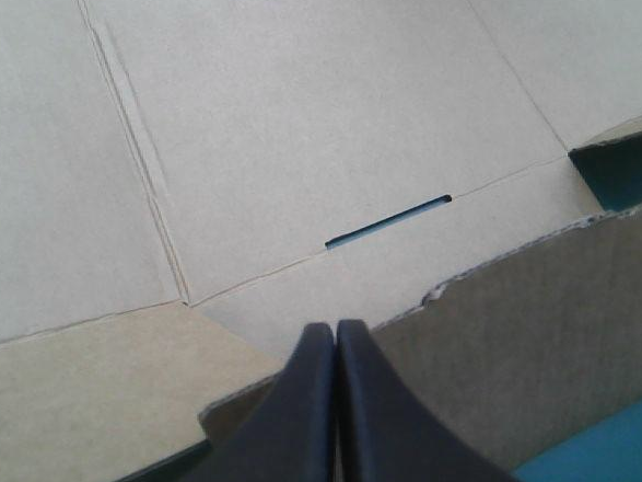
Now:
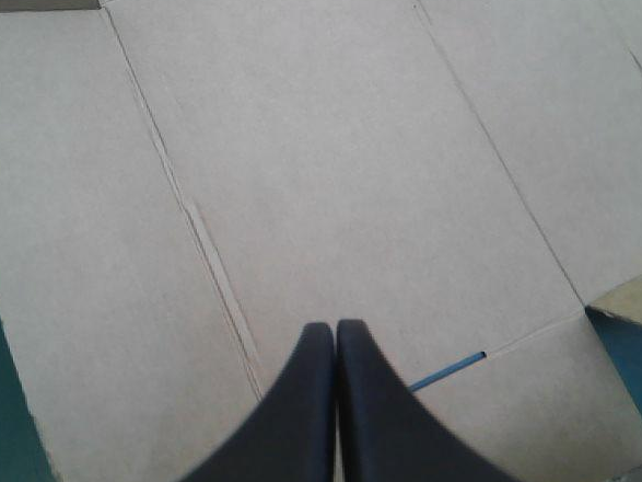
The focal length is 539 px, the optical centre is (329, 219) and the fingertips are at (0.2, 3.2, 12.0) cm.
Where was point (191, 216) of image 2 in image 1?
[99, 36]
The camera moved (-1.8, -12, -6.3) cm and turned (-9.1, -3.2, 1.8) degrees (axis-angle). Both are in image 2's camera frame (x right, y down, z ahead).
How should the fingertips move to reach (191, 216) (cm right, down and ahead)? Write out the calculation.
Match in image 1: (99, 36)
Lens distortion: small
With the camera's turn undone = (99, 36) rotated by (9.1, 3.2, -1.8) degrees = (112, -53)
Shift in y = -53 - 216 = -269 px
Pixels from centre = -53 - 219 = -272 px
Depth = (focal length * move down - pixels from centre * move ahead) / shift = (539 * (-12) - (-272) * (-6.3)) / (-269) = (-6468 - 1713.6) / (-269) = -8181.6 / (-269) = 30.4 cm
Right of the camera = (x - centre x) * depth / focal length = (191 - 329) * 30.4 / 539 = -7.8 cm
Down from the camera = (y - centre y) * depth / focal length = (216 - 219) * 30.4 / 539 = -0.2 cm
Offset = (right, down, depth) - fingertips = (-7.8, -0.2, 30.4) - (0.2, 3.2, 12.0) = (-8.0, -3.4, 18.4) cm
Is that point where the fingertips would close? no
